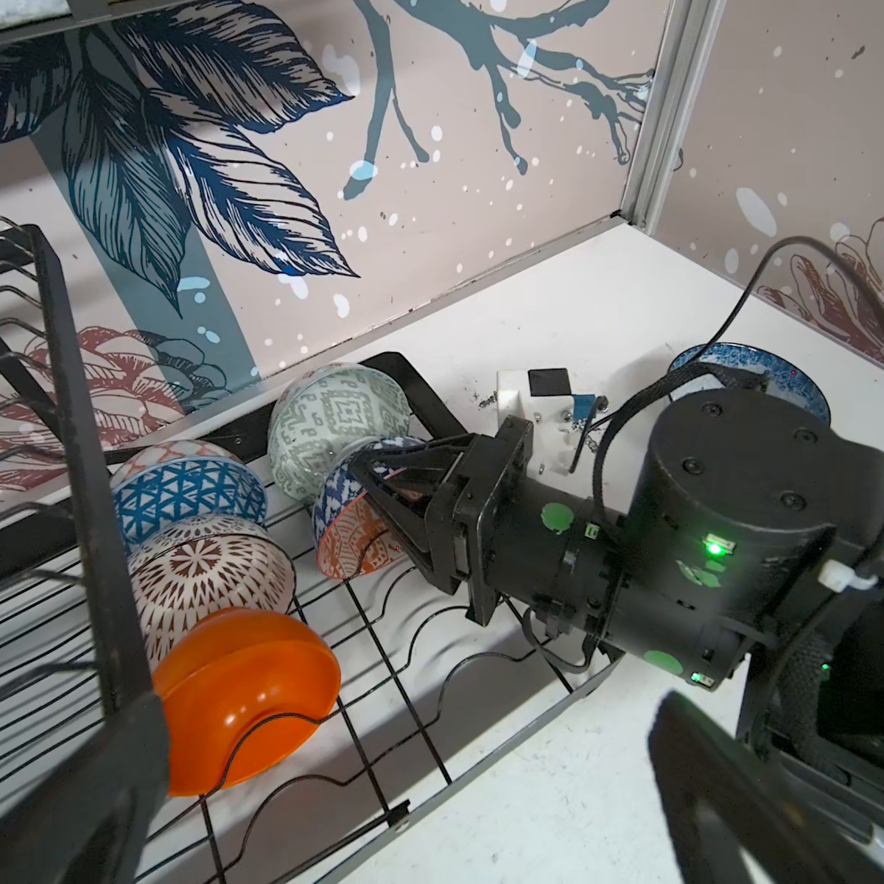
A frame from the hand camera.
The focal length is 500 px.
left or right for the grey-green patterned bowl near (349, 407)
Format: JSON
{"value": "left"}
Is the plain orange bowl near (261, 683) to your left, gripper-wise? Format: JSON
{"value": true}
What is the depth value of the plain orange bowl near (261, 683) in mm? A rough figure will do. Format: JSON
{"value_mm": 291}
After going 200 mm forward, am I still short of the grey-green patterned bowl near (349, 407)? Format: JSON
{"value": true}
